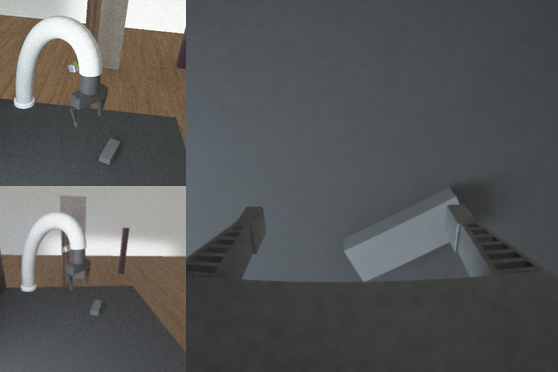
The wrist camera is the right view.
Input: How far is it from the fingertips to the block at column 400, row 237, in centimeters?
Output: 13.3 cm.
